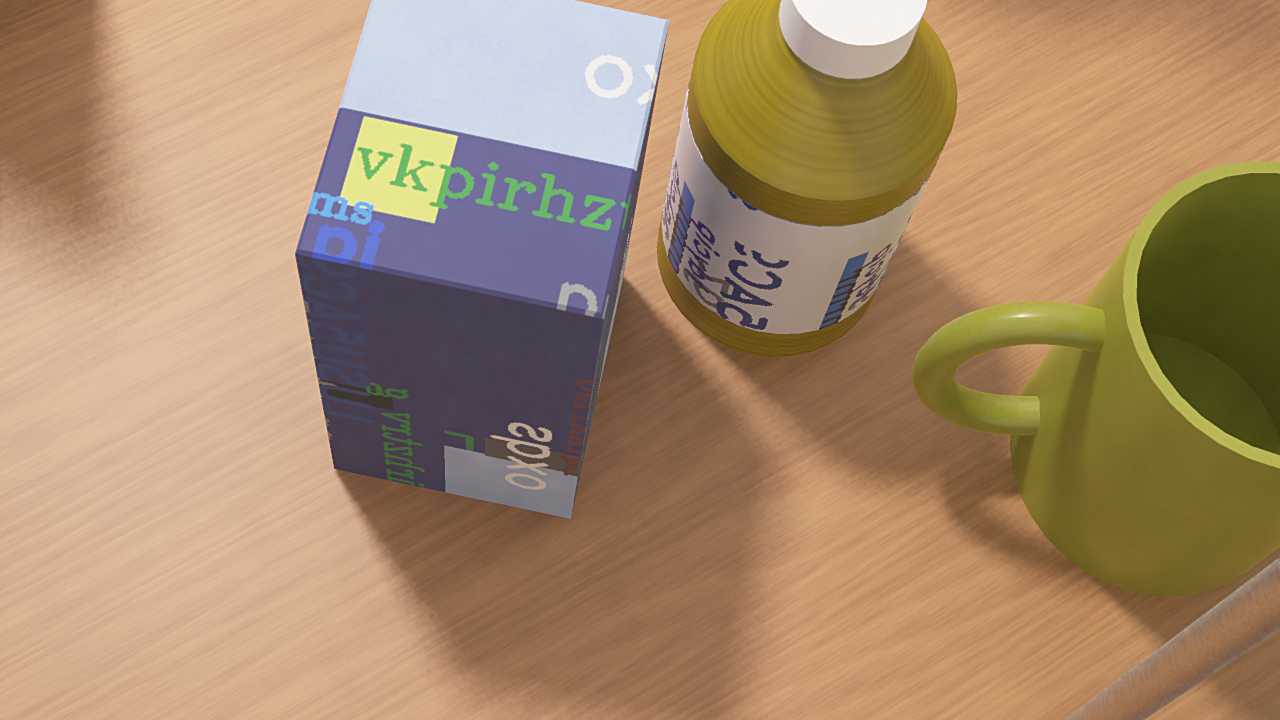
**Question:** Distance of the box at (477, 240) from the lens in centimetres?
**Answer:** 36.4 cm

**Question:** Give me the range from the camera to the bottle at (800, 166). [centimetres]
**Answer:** 41.2 cm

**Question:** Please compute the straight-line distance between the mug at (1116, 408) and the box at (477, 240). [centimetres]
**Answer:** 15.4 cm

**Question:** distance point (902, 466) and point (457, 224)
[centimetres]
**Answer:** 16.9 cm

